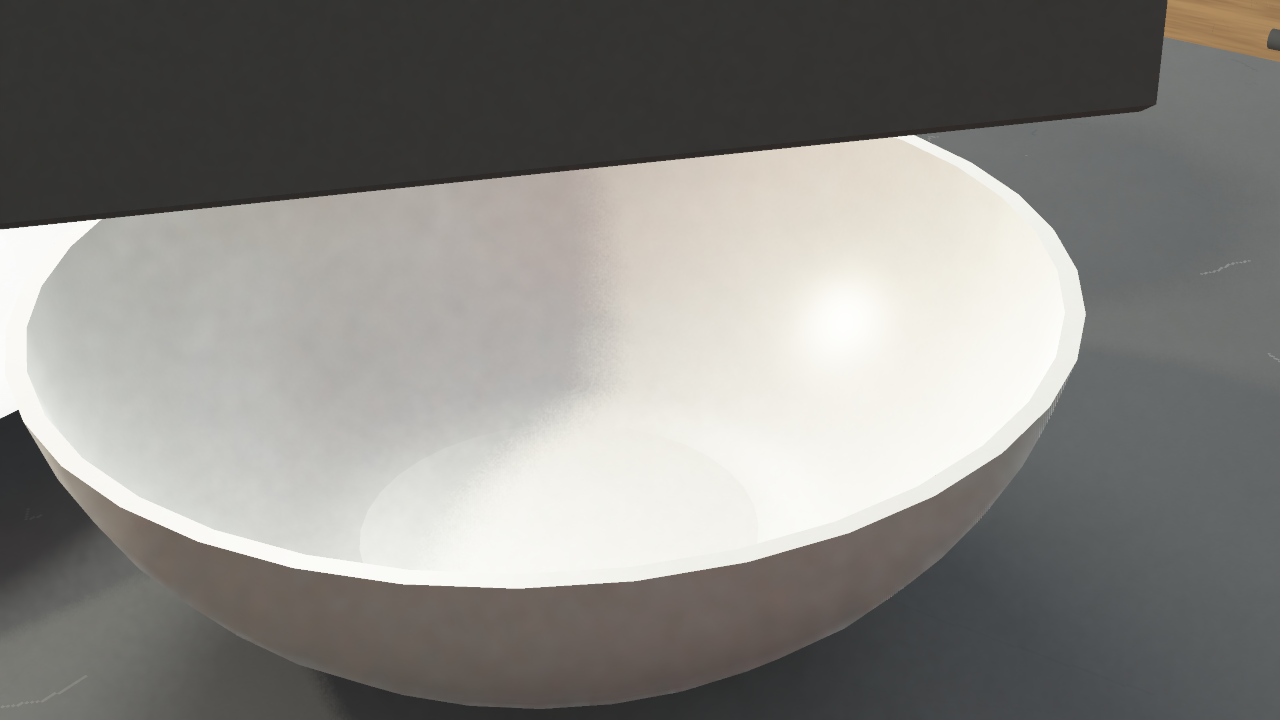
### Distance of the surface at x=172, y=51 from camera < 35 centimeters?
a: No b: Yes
b: Yes

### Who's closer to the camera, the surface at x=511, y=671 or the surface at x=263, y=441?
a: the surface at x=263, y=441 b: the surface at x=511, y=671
b: the surface at x=511, y=671

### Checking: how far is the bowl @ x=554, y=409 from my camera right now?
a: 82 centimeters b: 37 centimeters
b: 37 centimeters

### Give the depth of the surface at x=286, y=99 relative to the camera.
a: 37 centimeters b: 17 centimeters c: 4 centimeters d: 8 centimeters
b: 17 centimeters

